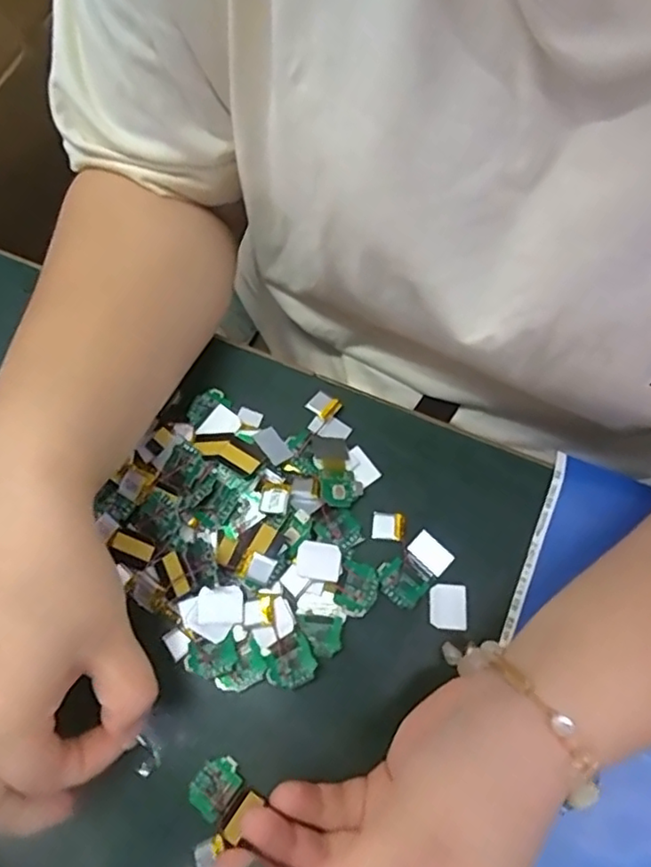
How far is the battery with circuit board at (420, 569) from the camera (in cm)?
31.7
